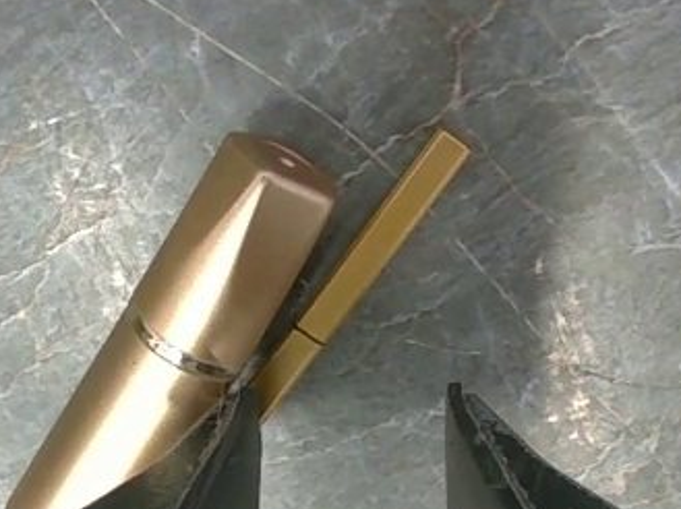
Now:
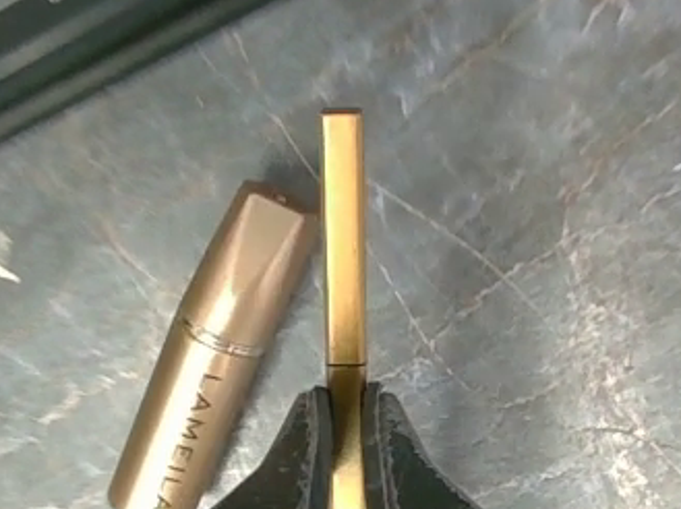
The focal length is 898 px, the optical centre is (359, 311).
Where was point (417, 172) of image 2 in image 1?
[246, 5]
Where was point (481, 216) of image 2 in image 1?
[339, 67]
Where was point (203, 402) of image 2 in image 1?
moved
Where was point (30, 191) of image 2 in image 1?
out of view
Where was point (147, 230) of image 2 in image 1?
out of view
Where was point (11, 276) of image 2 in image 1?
out of view
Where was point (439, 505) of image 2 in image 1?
on the gripper
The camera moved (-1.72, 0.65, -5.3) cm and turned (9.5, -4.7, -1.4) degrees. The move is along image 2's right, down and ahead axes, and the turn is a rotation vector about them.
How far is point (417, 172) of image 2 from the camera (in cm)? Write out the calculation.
Match in image 1: (246, 5)
Lens distortion: small
Without the rotation = (246, 5) rotated by (-9.5, 4.7, 1.4) degrees = (329, 164)
Parallax in x = 329 − 417 = -88 px
Pixels from centre = 329 − 359 = -30 px
Depth = (focal length × move right − pixels from centre × move ahead) ÷ parallax = (898 × (-1.72) − (-30) × (-5.3)) ÷ (-88) = (-1544.56 − 159) ÷ (-88) = -1703.56 ÷ (-88) = 19.4 cm
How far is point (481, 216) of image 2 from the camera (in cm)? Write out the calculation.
Match in image 1: (339, 67)
Lens distortion: small
Without the rotation = (339, 67) rotated by (-9.5, 4.7, 1.4) degrees = (416, 222)
Parallax in x = 416 − 481 = -65 px
Pixels from centre = 416 − 359 = 57 px
Depth = (focal length × move right − pixels from centre × move ahead) ÷ parallax = (898 × (-1.72) − 57 × (-5.3)) ÷ (-65) = (-1544.56 − (-302.1)) ÷ (-65) = -1242.46 ÷ (-65) = 19.1 cm
